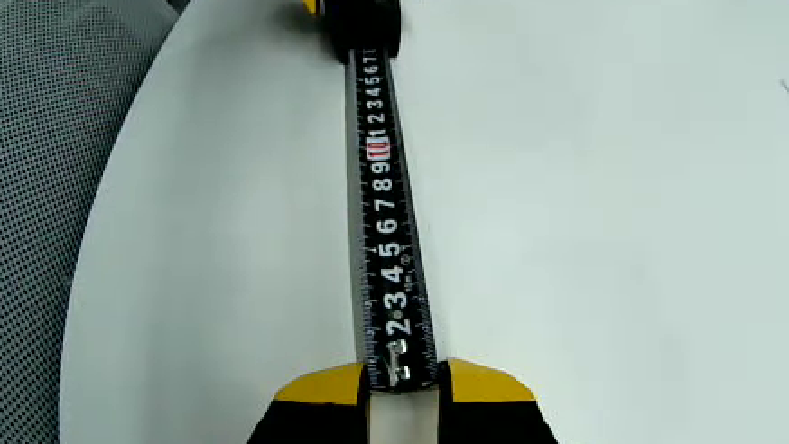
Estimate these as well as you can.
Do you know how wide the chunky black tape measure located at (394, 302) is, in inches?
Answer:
Around 0.9 inches.
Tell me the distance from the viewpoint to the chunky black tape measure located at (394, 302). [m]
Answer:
Around 0.130 metres.
